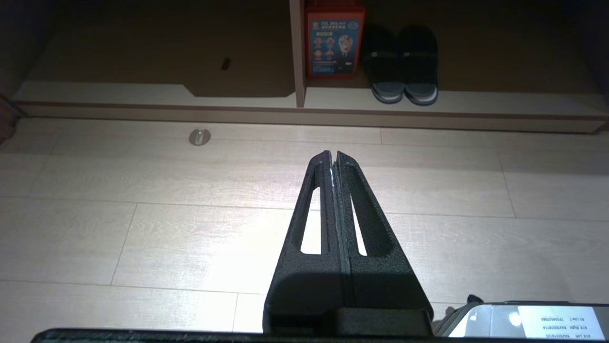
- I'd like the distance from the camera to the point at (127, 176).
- 80.8 cm
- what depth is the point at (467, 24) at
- 92.2 cm
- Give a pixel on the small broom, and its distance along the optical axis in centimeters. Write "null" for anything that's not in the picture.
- null
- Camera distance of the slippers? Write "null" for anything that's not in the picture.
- 81.2 cm
